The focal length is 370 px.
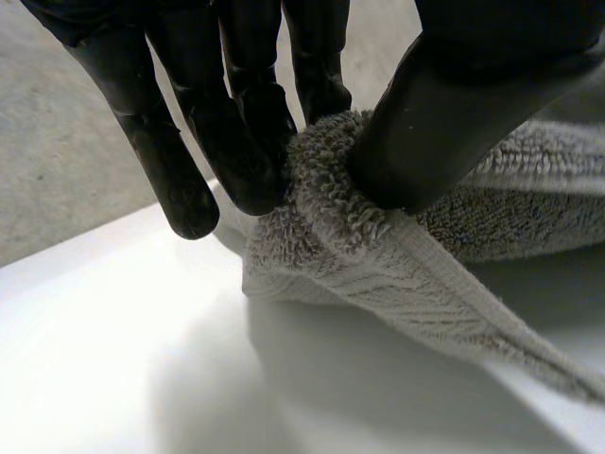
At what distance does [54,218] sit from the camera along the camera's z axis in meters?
0.56

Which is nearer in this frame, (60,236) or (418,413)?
(418,413)

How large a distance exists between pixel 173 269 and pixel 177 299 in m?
0.06

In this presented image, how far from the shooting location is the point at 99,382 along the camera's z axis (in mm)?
240

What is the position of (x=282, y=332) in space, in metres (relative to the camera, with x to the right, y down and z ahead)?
(-0.013, 0.064, 0.231)

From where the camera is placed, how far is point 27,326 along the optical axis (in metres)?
0.34

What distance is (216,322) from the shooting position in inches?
10.25

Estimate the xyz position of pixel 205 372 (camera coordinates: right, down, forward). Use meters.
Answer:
(-0.058, 0.084, 0.219)

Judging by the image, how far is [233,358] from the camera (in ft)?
0.73

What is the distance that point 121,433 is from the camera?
0.20m

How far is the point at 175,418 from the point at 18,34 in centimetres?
56.2

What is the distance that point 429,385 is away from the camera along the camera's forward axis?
0.17 m

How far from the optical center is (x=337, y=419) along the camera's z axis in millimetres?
167

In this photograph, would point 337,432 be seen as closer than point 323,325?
Yes

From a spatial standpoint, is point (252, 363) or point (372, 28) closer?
point (252, 363)

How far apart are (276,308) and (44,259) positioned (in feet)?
1.41

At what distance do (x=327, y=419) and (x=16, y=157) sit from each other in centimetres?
57.8

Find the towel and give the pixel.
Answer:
(331,203)
